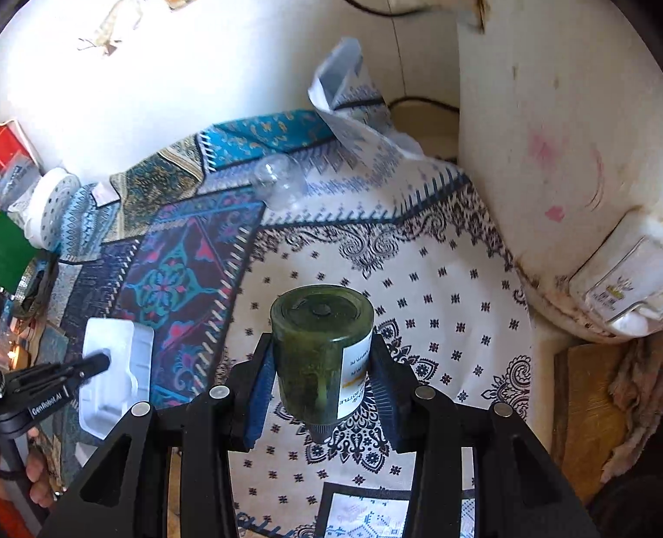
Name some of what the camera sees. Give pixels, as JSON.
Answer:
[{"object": "dark green glass bottle", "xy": [317, 353]}, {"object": "green box", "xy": [1, 250]}, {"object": "white perforated round container", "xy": [53, 206]}, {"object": "white appliance", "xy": [564, 162]}]

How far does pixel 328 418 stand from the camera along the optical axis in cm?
10.7

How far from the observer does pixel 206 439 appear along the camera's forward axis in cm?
5.3

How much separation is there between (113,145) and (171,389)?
0.429m

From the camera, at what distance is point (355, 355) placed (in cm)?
9.7

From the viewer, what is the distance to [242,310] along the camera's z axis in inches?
8.08

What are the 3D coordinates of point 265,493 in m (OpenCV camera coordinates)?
(-0.042, 0.150, 0.127)

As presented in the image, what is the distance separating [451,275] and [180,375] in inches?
8.99

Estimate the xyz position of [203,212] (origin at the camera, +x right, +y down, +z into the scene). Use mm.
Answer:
(-153, -69, 289)

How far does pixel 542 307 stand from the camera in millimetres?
121

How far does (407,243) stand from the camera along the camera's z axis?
20.3 cm

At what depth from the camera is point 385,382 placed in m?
0.085

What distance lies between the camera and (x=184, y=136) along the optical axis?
310 millimetres

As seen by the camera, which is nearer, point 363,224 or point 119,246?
point 363,224

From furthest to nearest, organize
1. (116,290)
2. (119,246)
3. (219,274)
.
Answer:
1. (119,246)
2. (116,290)
3. (219,274)

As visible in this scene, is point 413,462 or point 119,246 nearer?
point 413,462

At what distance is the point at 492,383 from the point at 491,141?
5.49 inches

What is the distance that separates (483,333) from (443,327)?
2.8 cm
